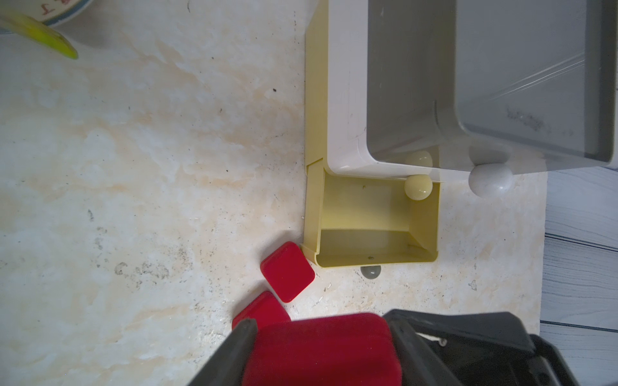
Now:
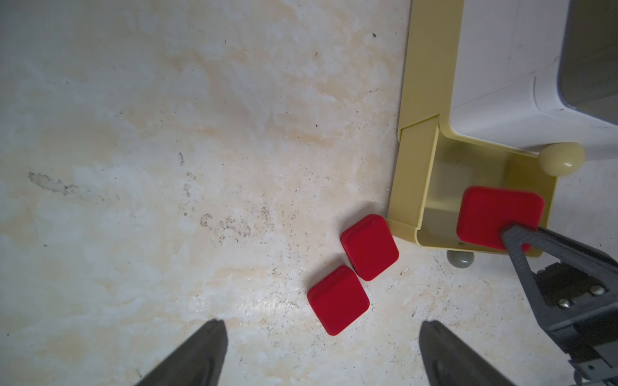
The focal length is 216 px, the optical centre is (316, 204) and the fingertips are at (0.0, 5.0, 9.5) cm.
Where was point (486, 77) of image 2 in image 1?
[340, 133]
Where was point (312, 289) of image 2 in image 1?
[236, 317]
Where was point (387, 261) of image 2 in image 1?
[304, 283]
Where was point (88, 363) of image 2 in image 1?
out of view
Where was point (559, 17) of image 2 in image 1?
[364, 99]
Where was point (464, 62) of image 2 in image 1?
[331, 118]
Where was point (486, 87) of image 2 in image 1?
[340, 141]
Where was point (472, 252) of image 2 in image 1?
[380, 265]
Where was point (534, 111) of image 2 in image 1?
[365, 162]
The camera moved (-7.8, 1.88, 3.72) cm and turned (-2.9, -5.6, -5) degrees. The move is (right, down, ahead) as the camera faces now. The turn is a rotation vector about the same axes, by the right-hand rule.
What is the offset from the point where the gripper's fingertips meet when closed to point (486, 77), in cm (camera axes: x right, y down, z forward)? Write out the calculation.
In image 1: (340, 133)
Lens distortion: small
Without the rotation = (340, 133) rotated by (2.9, 5.6, 5) degrees = (369, 123)
Disparity in x = 369 − 486 = -117 px
Pixels from centre = 369 − 316 = 53 px
Depth = (focal length × move right − pixels from centre × move ahead) / disparity = (216 × (-7.8) − 53 × 3.72) / (-117) = (-1684.8 − 197.16) / (-117) = -1881.96 / (-117) = 16.1 cm
Right of the camera ≈ 12.7 cm
Down from the camera ≈ -8.9 cm
From the fingertips = (right, down, depth) − fingertips = (12.7, -8.9, 16.1) − (0.0, 5.0, 9.5) = (12.7, -13.9, 6.6) cm
Between the fingers? no
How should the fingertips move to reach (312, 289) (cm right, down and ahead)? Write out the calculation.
In image 1: (236, 317)
Lens distortion: small
Without the rotation = (236, 317) rotated by (2.9, 5.6, 5) degrees = (252, 294)
Disparity in x = 252 − 312 = -60 px
Pixels from centre = 252 − 316 = -64 px
Depth = (focal length × move right − pixels from centre × move ahead) / disparity = (216 × (-7.8) − (-64) × 3.72) / (-60) = (-1684.8 − (-238.08)) / (-60) = -1446.72 / (-60) = 24.1 cm
Right of the camera ≈ -0.5 cm
Down from the camera ≈ 8.8 cm
From the fingertips = (right, down, depth) − fingertips = (-0.5, 8.8, 24.1) − (0.0, 5.0, 9.5) = (-0.5, 3.8, 14.6) cm
Between the fingers? no
